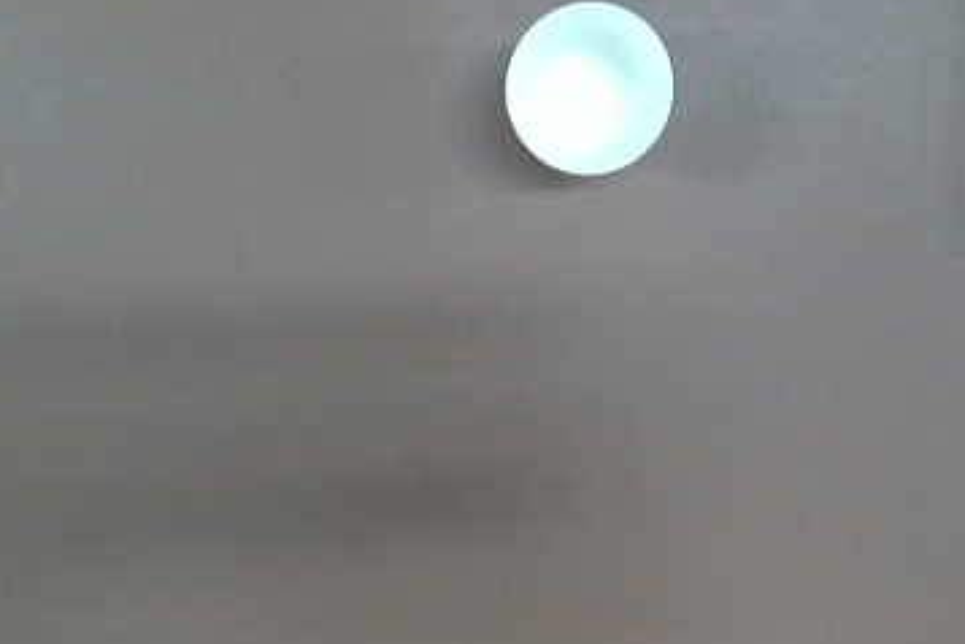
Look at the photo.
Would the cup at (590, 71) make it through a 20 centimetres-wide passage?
Yep.
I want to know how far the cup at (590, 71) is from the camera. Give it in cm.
Around 51.1 centimetres.
